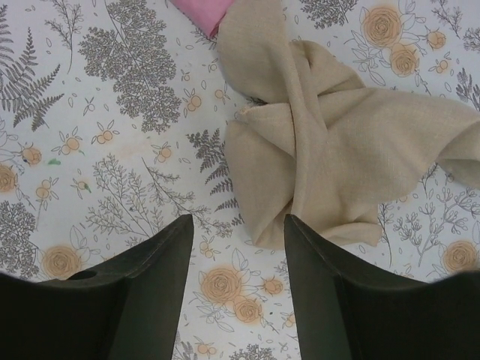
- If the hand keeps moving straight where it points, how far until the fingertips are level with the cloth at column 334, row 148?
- around 0.117 m
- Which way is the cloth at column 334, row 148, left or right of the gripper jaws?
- right
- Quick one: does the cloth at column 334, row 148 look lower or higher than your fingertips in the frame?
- higher
